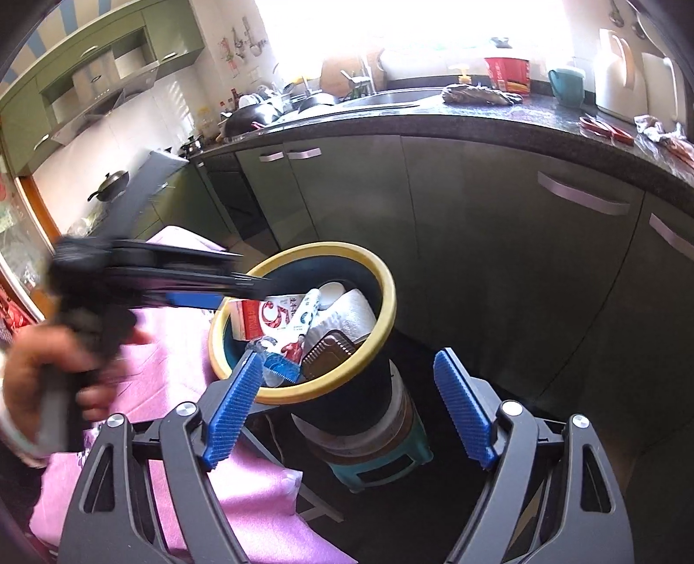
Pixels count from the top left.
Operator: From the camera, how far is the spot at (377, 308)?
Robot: 0.319 metres
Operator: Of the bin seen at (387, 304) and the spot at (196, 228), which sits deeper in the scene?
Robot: the spot at (196, 228)
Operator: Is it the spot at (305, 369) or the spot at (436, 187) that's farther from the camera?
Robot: the spot at (436, 187)
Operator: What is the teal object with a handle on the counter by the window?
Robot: It is a mug.
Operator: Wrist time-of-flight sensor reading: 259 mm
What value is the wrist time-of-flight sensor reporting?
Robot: 259 mm
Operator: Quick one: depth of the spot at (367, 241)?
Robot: 0.692 metres
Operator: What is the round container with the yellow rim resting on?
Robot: It is resting on a stack of stools.
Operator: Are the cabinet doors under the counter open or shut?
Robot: They are shut.
